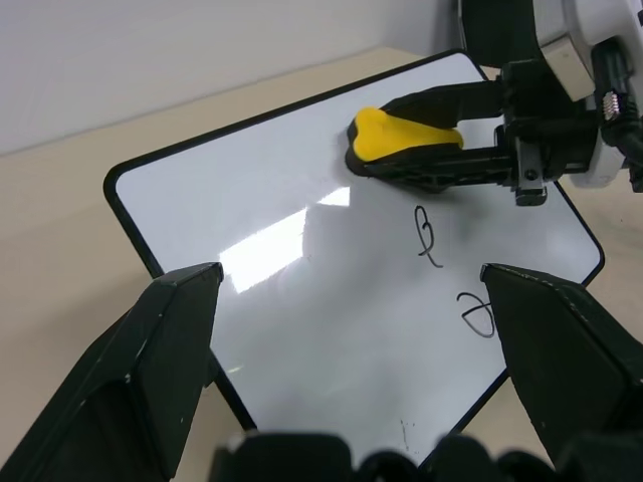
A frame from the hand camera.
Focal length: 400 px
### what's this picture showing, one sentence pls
A robot gripper is holding a yellow and black eraser on a whiteboard that has a few black marker marks on it.

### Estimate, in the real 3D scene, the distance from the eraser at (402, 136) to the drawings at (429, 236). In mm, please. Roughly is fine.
Approximately 61 mm

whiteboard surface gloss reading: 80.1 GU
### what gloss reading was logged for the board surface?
80.1 GU

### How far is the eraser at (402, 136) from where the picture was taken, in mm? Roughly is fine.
Approximately 224 mm

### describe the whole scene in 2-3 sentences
A whiteboard with a black border lies on a beige surface next to a pale wall, with light glaring off its middle. A black robot gripper at the upper right holds a yellow and black eraser against it, and some black squiggles are still on the board. Dark gripper fingers poke in from the left and right edges of the view.

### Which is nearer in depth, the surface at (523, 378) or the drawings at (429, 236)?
The surface at (523, 378)

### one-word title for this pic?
Erasing

